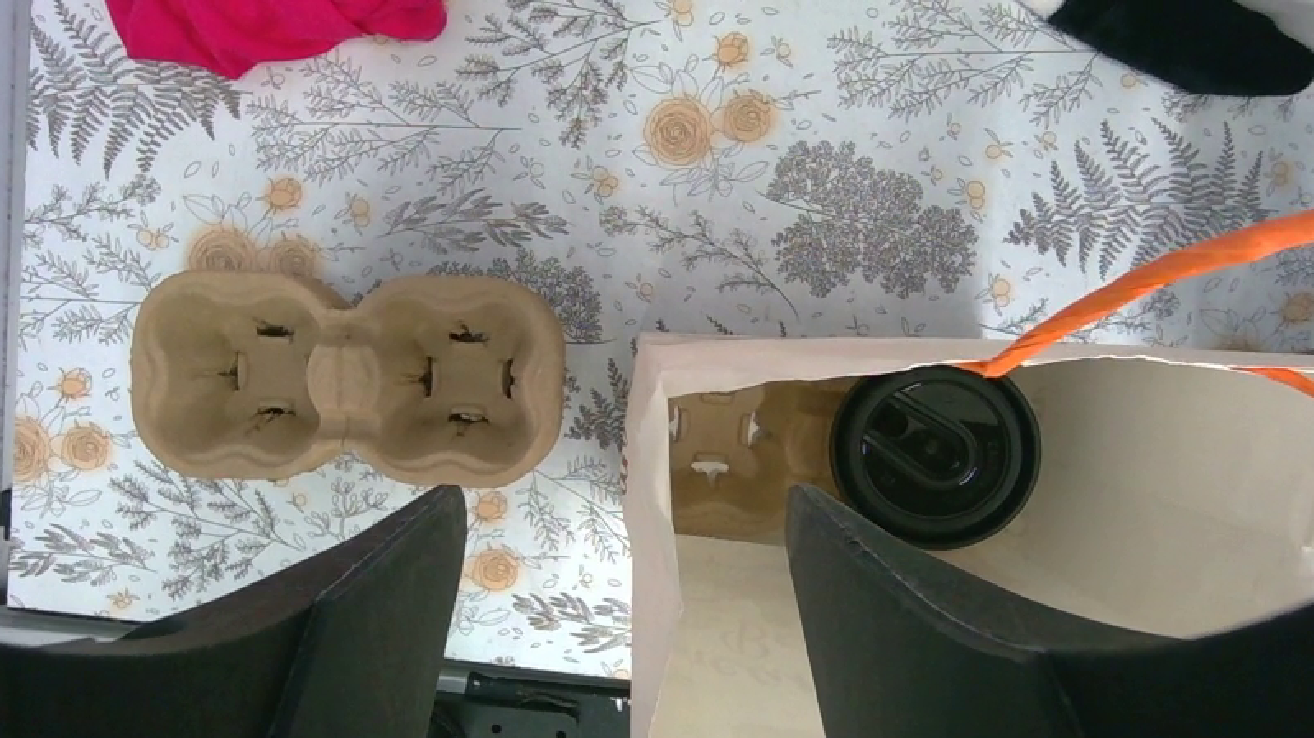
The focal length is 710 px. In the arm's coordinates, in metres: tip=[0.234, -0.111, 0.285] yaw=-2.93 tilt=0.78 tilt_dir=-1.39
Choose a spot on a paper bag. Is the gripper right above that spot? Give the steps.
Paper bag: pixel (1161, 541)
Going straight down, the gripper lands at: (622, 392)
Gap right in the picture ~ 0.208 m
Gap up in the picture ~ -0.046 m
Picture right, in the arm's axes = (cos(yaw), sin(yaw)) = (cos(-2.93), sin(-2.93)) = (-0.978, -0.210)
Picture up, in the arm's axes = (-sin(yaw), cos(yaw)) = (0.210, -0.978)
Move = gap right * picture right + gap up * picture up = 0.208 * (-0.978, -0.210) + (-0.046) * (0.210, -0.978) = (-0.213, 0.001) m
New position = tip + move = (0.234, -0.111) + (-0.213, 0.001) = (0.021, -0.110) m
Distance to move = sqrt((-0.213)**2 + 0.001**2) = 0.213 m
Lined up (within 0.02 m)? 0.213 >= 0.02, so no
